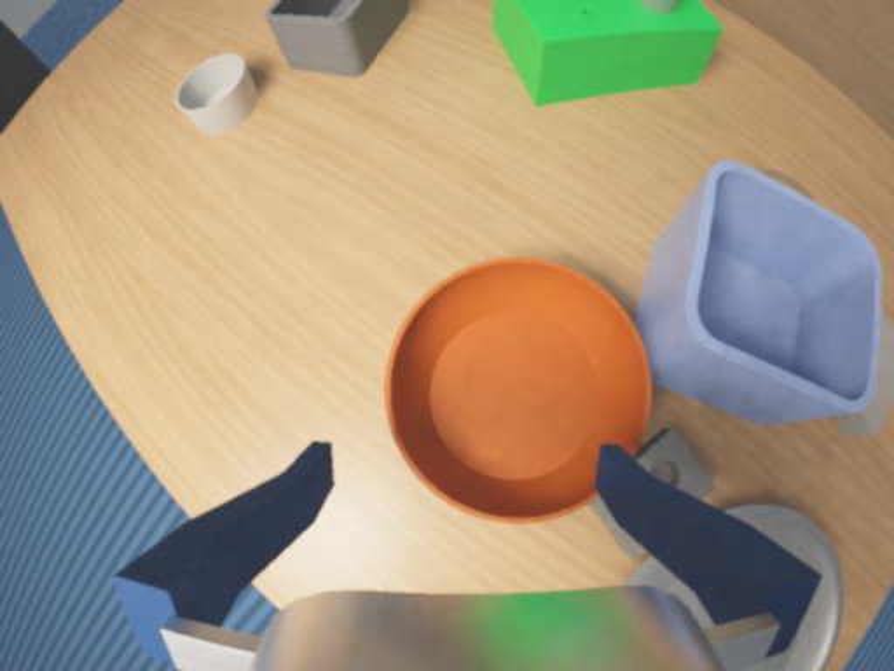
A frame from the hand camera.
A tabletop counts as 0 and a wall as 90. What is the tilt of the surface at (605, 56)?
90°
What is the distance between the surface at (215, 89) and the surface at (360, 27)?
5.7 inches
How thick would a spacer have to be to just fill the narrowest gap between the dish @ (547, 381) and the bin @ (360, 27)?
8.1 inches
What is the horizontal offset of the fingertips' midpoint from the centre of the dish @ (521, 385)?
1.8 inches
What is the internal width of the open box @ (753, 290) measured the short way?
3.7 inches
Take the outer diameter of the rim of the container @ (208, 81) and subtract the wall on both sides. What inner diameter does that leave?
2.4 inches
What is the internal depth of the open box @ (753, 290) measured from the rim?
3.1 inches
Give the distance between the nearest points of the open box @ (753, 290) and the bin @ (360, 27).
10.0 inches
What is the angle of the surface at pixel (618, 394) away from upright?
30°
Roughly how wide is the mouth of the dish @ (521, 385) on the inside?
4.9 inches
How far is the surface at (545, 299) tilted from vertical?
33°
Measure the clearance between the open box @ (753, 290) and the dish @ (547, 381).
0.3 inches
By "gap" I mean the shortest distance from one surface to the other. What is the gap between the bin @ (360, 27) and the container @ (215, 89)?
1.2 inches
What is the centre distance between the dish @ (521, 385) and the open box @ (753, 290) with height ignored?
5.7 inches
